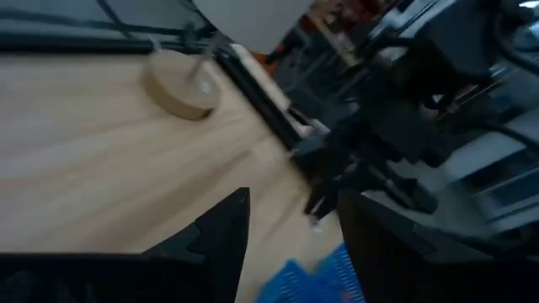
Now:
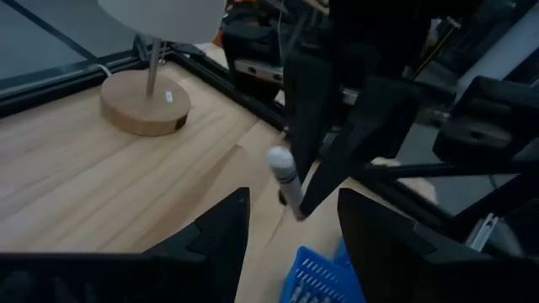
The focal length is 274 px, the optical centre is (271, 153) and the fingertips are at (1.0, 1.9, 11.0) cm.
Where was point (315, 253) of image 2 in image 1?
[299, 267]
